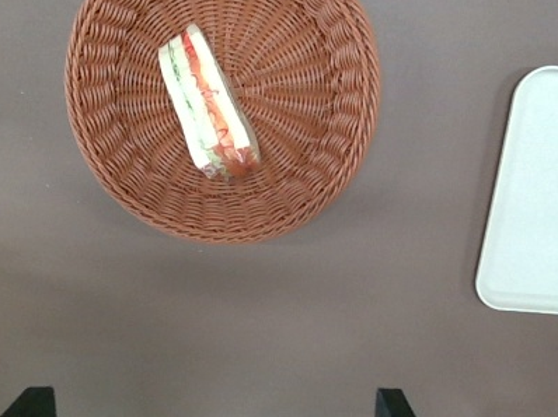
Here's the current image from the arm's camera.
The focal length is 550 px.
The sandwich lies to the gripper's left.
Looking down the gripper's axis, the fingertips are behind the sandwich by 33 cm.
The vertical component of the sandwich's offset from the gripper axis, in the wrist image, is 10 cm up.
